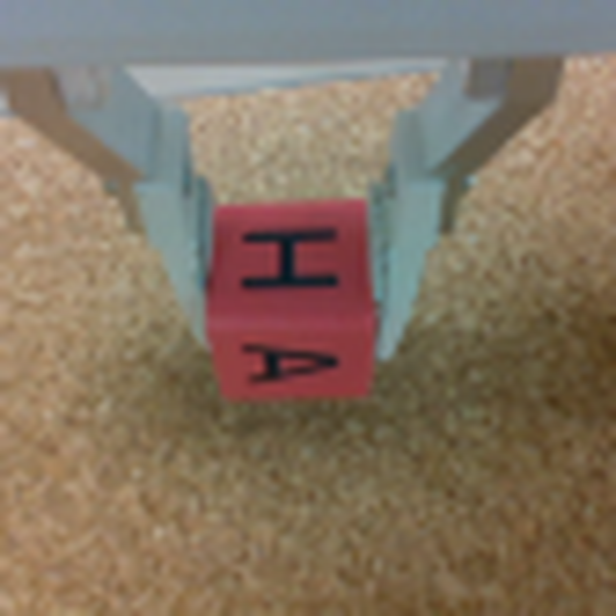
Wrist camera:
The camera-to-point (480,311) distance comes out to 8.7 inches.
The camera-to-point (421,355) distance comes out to 8.4 inches.
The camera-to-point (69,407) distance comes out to 8.4 inches.
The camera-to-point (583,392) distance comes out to 8.0 inches.
